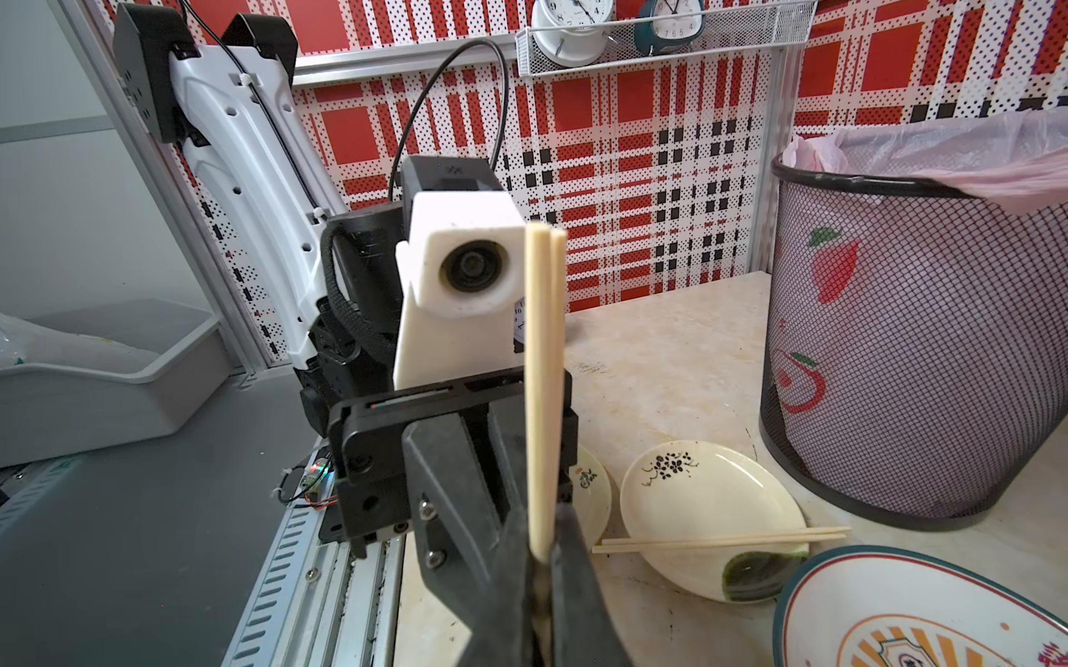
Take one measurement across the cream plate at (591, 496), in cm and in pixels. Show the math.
Real size: about 9.4 cm
Edge pixels: (586, 449), (597, 541)
Apparent size = sqrt((597 - 586)^2 + (541 - 449)^2) = 93 px
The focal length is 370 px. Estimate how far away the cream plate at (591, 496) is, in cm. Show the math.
Depth = focal length * real size / apparent size = 370 * 9.4 / 93 = 37.4 cm
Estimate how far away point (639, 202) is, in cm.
73.6
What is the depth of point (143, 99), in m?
0.269
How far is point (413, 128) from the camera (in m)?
0.600
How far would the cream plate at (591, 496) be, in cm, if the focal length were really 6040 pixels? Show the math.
Depth = focal length * real size / apparent size = 6040 * 9.4 / 93 = 610.5 cm
